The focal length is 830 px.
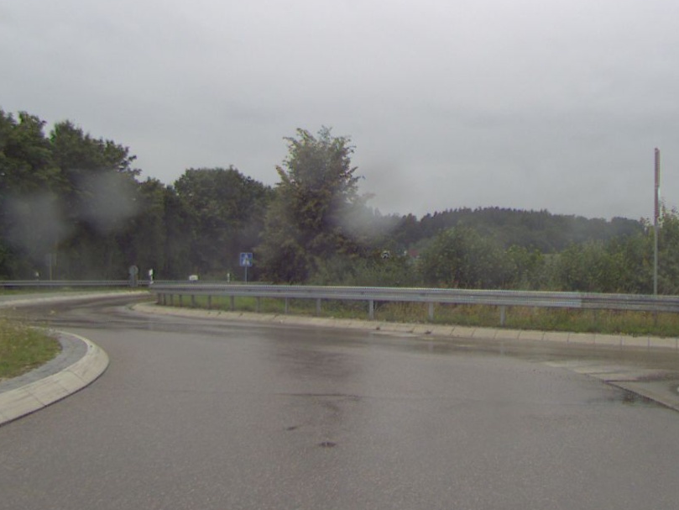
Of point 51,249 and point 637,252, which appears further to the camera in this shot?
point 51,249

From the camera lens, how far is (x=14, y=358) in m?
10.5

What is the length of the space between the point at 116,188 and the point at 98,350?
196ft

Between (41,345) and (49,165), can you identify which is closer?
(41,345)

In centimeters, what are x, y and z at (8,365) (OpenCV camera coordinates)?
(-391, 126, 981)

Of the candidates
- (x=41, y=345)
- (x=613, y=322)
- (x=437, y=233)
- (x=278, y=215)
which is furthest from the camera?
(x=278, y=215)

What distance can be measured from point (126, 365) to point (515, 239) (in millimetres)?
18945

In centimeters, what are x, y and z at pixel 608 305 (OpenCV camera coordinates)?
(600, 108, 1845)

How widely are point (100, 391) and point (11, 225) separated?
5971 cm

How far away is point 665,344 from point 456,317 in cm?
458

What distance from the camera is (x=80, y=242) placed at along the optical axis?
68530 mm

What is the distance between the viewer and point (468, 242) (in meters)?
24.0

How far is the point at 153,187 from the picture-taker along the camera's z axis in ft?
231

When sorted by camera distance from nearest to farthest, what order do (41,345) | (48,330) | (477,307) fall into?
(41,345) → (48,330) → (477,307)

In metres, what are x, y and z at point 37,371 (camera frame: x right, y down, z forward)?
(-3.26, 1.21, 8.94)

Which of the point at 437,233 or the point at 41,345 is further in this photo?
the point at 437,233

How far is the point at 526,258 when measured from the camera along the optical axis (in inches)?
999

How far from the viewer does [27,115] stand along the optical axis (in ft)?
200

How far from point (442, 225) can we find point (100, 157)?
47.1 metres

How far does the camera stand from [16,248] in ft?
199

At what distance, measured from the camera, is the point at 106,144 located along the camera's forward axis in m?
70.1

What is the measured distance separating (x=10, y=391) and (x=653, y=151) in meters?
14.0

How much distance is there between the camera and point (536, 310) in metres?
18.5
